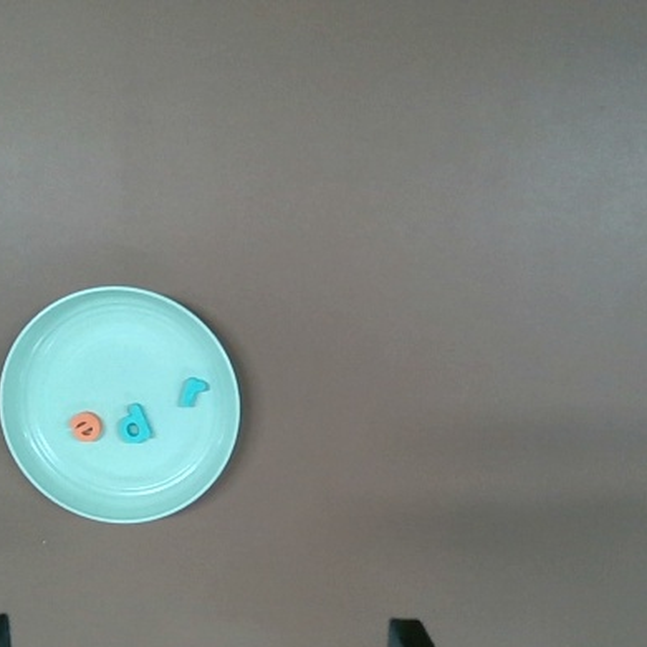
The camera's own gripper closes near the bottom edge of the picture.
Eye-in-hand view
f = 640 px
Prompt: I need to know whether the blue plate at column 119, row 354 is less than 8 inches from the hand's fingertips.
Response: No.

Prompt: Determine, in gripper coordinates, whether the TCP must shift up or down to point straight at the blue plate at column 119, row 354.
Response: Up.

